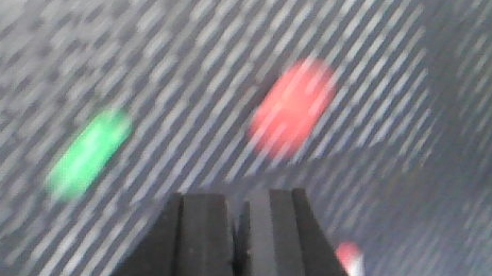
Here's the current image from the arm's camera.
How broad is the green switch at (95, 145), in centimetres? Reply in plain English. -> To grasp the green switch at (95, 145), the gripper must open about 2.5 centimetres.
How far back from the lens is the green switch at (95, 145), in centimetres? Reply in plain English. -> The camera is separated from the green switch at (95, 145) by 33.4 centimetres.
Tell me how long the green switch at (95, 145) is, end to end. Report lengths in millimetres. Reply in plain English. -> Tip to tip, the green switch at (95, 145) measures about 69 millimetres.
